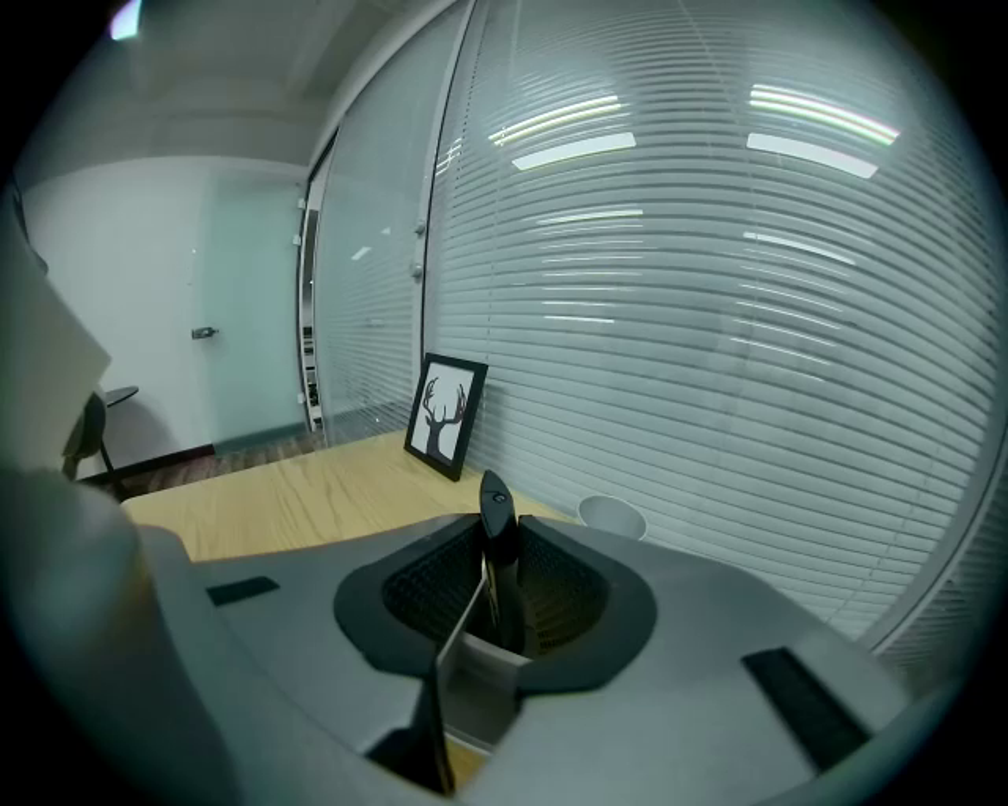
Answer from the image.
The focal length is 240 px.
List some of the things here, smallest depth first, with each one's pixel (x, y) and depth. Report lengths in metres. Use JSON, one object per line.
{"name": "white cup", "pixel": [610, 513], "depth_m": 0.239}
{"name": "black picture frame", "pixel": [451, 468], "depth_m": 0.393}

